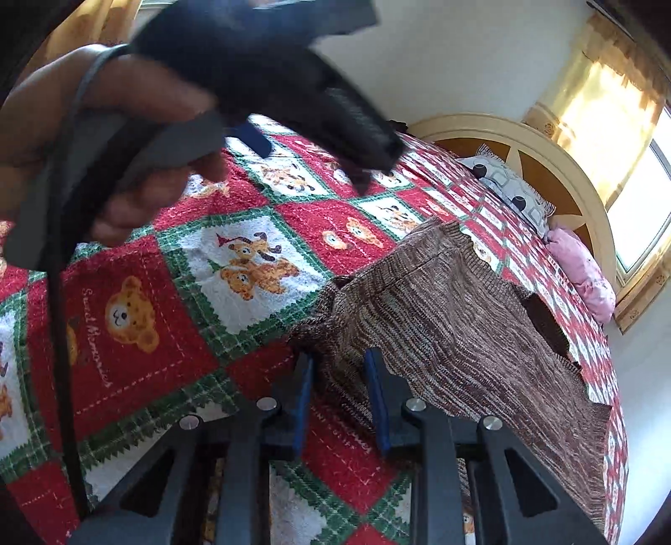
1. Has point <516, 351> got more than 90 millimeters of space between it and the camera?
yes
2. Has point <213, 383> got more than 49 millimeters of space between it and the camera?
yes
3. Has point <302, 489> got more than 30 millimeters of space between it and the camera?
yes
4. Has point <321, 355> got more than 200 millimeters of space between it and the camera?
no
